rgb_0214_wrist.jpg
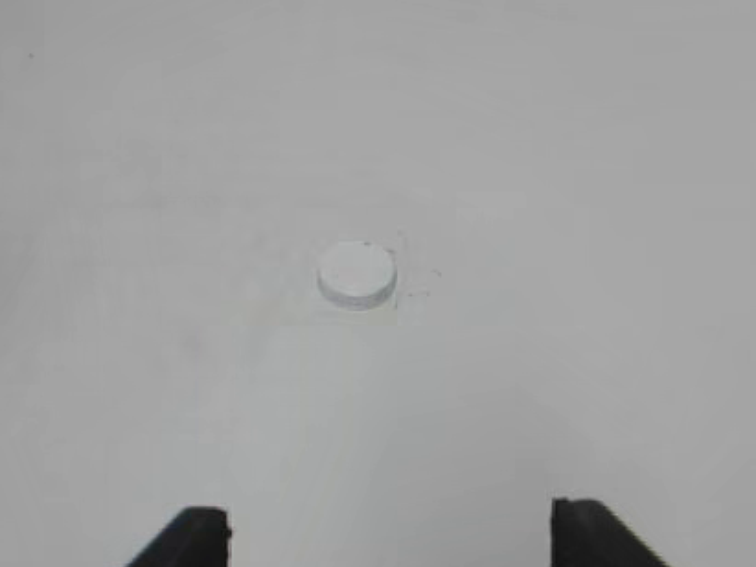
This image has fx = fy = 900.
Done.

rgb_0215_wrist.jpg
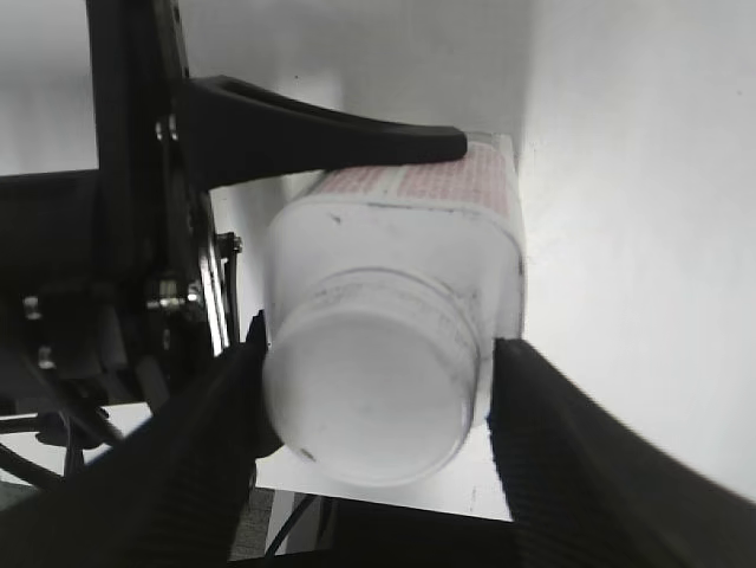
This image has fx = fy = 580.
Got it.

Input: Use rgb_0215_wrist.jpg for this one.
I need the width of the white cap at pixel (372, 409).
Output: About 3.5 cm across.
